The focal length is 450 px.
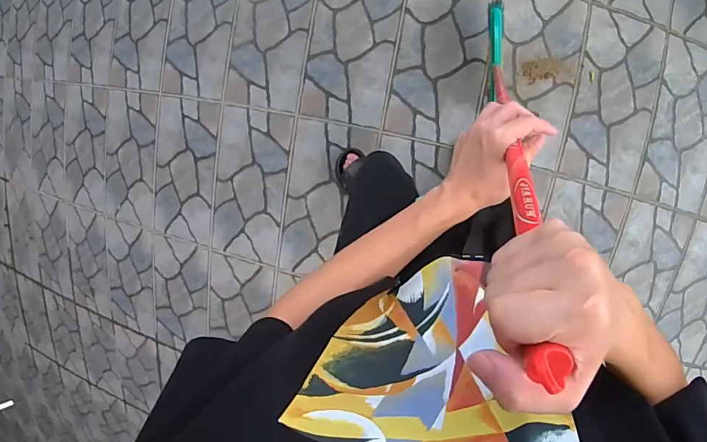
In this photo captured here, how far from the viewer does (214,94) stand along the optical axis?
1.550m

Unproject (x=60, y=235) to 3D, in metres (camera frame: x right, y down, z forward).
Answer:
(-1.510, 0.076, 1.954)

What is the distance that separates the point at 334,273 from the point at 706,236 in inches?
60.54

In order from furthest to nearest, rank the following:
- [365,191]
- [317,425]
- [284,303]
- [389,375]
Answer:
[365,191] → [284,303] → [389,375] → [317,425]

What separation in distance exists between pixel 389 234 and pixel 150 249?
1652 mm

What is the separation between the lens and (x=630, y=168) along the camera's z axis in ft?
4.201

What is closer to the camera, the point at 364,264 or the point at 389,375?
the point at 389,375

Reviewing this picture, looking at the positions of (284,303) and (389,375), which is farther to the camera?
(284,303)

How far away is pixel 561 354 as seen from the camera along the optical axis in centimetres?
18.4

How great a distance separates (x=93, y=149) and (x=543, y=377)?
2.033m

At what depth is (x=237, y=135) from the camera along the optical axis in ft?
5.164

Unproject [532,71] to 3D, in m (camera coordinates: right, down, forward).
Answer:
(0.569, -0.476, 1.286)

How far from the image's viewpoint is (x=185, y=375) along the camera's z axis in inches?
13.76

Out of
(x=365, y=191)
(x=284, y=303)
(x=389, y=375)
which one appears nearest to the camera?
(x=389, y=375)

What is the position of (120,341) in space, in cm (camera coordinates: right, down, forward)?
(-122.0, 63.2, 205.9)

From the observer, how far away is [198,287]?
1.822 m

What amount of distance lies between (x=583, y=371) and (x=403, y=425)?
12.1 cm

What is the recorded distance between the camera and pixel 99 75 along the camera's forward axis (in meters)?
1.625

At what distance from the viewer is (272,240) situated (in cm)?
168.6

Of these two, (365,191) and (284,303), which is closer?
(284,303)

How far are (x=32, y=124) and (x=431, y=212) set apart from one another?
2174mm

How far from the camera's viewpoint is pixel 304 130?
5.040ft

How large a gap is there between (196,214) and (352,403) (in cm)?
157.9
